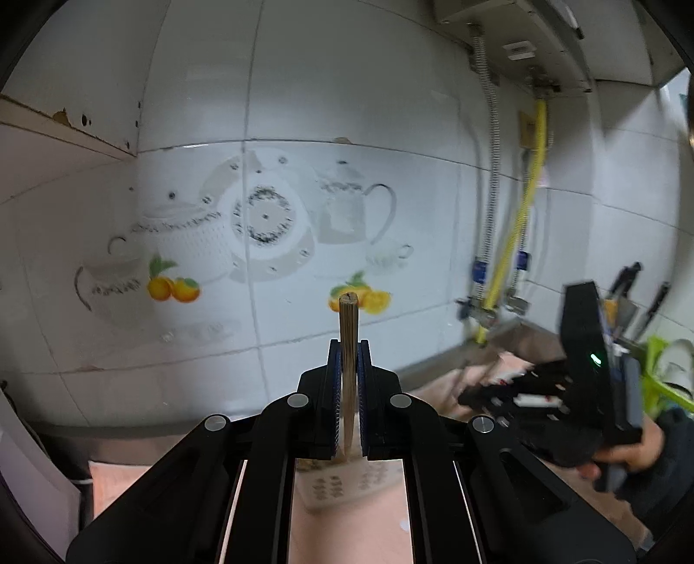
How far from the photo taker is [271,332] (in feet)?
1.066

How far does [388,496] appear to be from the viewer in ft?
1.004

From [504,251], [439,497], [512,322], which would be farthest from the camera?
[512,322]

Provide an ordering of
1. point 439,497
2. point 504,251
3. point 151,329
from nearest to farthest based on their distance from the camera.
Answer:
point 439,497 < point 151,329 < point 504,251

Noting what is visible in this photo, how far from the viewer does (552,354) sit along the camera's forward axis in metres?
0.522

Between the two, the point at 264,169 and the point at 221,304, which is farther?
the point at 221,304

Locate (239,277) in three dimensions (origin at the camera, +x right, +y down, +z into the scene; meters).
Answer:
(-0.125, -0.004, 0.286)

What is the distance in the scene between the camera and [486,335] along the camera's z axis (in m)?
0.555

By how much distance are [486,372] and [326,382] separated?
0.567 m

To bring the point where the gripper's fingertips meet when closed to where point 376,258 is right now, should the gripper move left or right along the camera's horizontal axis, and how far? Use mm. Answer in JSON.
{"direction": "right", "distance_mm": 37}

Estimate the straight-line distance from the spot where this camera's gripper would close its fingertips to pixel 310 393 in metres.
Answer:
0.047

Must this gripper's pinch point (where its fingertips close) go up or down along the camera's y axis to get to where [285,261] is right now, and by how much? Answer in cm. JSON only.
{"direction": "up", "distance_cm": 5.7}

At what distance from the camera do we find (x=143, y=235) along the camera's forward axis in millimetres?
220

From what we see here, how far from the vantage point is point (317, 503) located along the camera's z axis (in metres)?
0.269

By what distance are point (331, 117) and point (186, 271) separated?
24.3cm

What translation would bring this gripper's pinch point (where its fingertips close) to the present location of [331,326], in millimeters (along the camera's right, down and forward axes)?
(-25, 29, 233)

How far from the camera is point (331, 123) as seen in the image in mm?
278

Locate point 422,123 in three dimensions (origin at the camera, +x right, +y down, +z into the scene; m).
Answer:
(0.106, -0.229, 0.332)

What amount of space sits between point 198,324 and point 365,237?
238 mm

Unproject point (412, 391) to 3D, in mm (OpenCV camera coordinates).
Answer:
(116, 203, 453)

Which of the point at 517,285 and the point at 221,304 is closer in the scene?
the point at 221,304

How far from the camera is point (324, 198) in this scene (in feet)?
0.998

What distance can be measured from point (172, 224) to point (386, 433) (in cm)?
27.7

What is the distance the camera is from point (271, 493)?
4.3cm

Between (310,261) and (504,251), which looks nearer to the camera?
(310,261)

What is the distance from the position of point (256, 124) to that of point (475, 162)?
362 millimetres

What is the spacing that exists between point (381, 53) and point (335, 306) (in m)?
0.368
